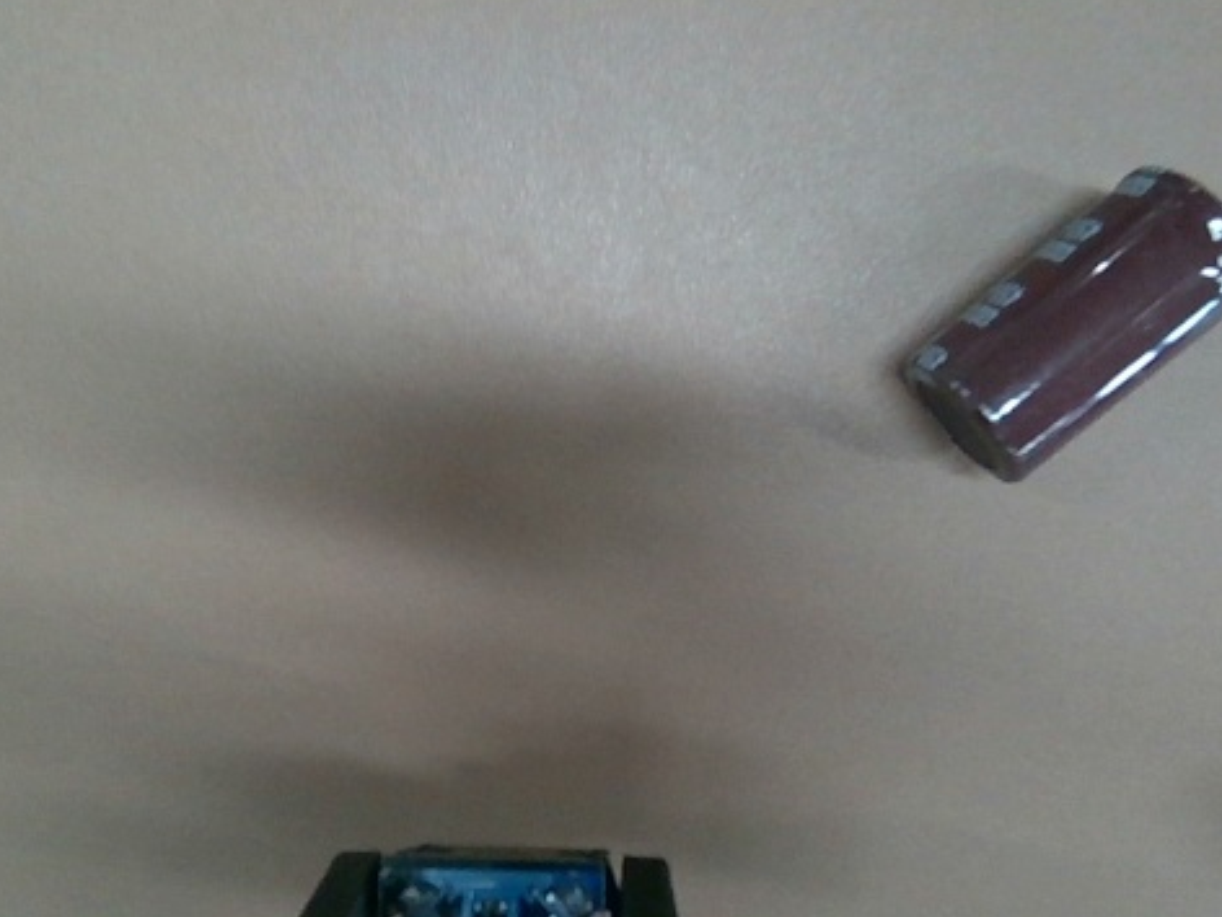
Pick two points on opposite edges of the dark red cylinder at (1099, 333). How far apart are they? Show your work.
Real span ≈ 2.9 cm
Edge pixels: (1034, 252), (1137, 381)
Apparent span = √((1137 - 1034)² + (381 - 252)²) = 165 px
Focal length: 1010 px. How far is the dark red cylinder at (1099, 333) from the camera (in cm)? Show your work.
Distance = focal length × real span / apparent span = 1010 × 2.9 / 165 = 17.8 cm
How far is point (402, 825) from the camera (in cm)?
21.7
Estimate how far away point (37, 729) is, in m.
0.21
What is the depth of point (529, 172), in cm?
18.8
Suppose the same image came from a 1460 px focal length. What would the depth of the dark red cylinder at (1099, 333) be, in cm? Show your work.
Distance = focal length × real span / apparent span = 1460 × 2.9 / 165 = 25.7 cm
